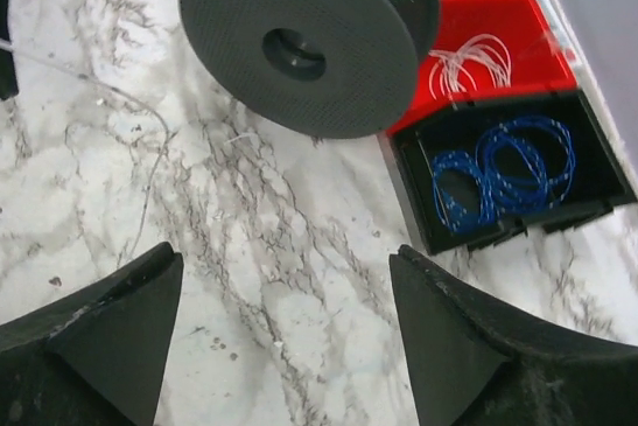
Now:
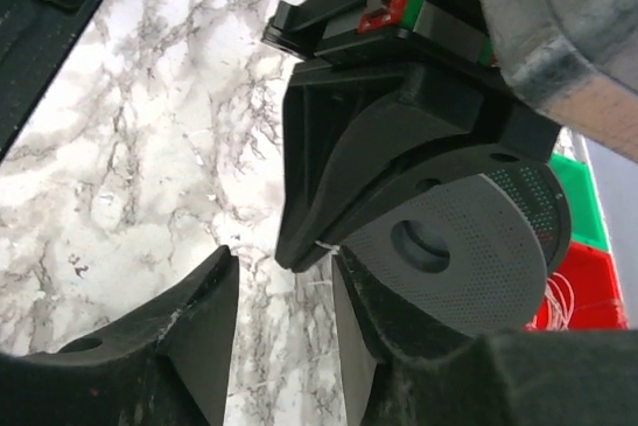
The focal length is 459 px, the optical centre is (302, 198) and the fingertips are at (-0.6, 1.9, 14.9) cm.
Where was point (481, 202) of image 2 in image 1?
out of view
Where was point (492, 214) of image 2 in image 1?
out of view
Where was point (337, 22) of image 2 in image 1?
out of view
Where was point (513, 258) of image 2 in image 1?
[363, 16]
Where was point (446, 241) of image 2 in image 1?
[306, 35]
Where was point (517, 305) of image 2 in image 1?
[397, 66]
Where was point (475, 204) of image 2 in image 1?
out of view
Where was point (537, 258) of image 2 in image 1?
[380, 4]
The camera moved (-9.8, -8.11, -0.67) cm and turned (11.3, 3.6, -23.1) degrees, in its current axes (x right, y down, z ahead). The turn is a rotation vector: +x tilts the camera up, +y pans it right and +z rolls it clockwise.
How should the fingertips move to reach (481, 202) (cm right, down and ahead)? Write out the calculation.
In image 1: out of view, so can't triangulate
Estimated depth: about 31.6 cm
Right of the camera = (x - centre x) * depth / focal length = (481 - 302) * 31.6 / 459 = 12.3 cm
Down from the camera = (y - centre y) * depth / focal length = (202 - 198) * 31.6 / 459 = 0.3 cm
From the fingertips = (right, down, depth) - fingertips = (12.3, 0.3, 31.6) - (-0.6, 1.9, 14.9) = (12.9, -1.6, 16.7) cm
Between the fingers? no
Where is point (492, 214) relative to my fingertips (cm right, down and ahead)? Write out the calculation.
In image 1: out of view, so can't triangulate
Estimated depth: about 31.4 cm
Right of the camera = (x - centre x) * depth / focal length = (492 - 302) * 31.4 / 459 = 13.0 cm
Down from the camera = (y - centre y) * depth / focal length = (214 - 198) * 31.4 / 459 = 1.1 cm
From the fingertips = (right, down, depth) - fingertips = (13.0, 1.1, 31.4) - (-0.6, 1.9, 14.9) = (13.6, -0.8, 16.5) cm
Between the fingers? no
